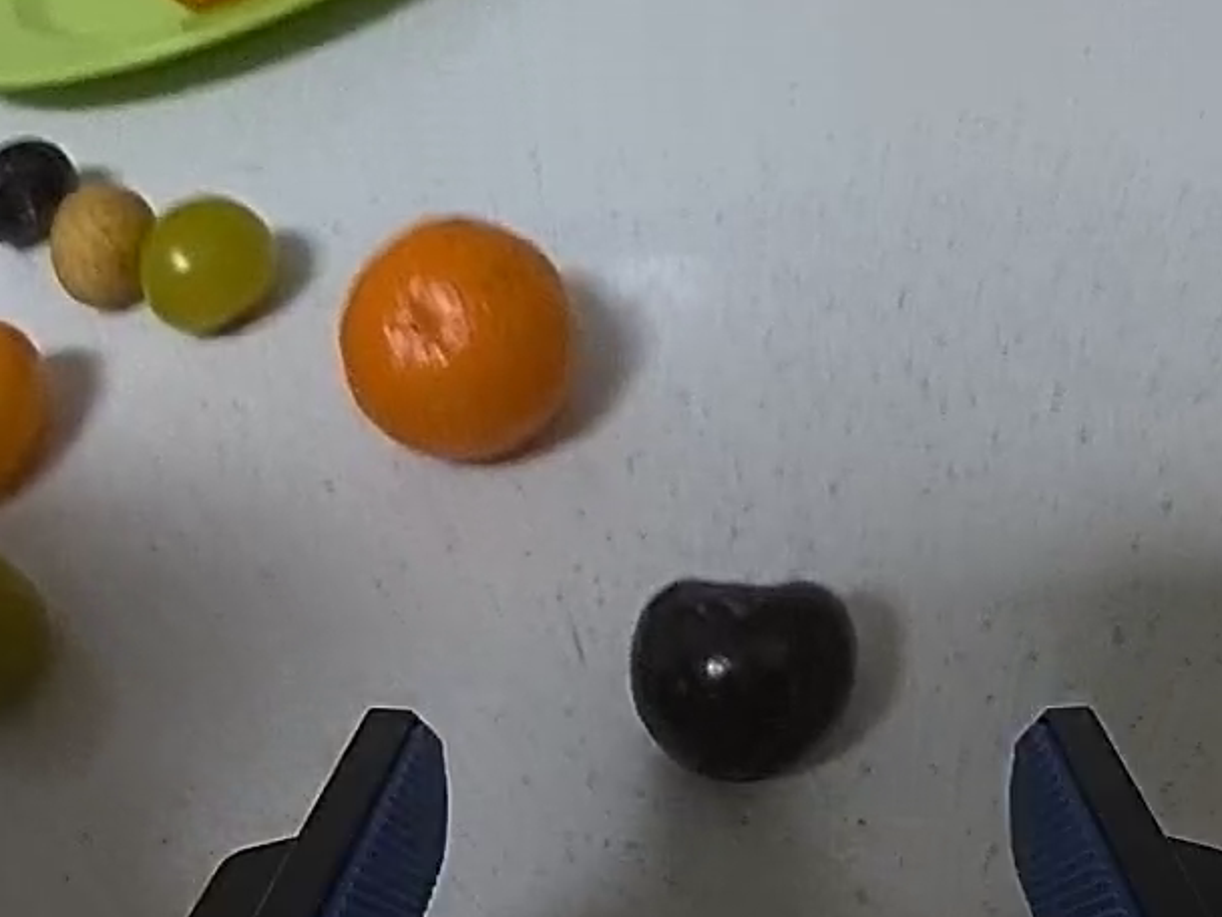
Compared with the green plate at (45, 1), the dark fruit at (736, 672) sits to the right in the photo.
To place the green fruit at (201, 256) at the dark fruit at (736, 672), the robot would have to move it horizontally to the right in the image.
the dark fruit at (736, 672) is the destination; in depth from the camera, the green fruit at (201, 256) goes closer
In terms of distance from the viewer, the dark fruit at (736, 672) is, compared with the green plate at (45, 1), closer.
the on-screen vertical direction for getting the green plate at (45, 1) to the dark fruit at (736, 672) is down
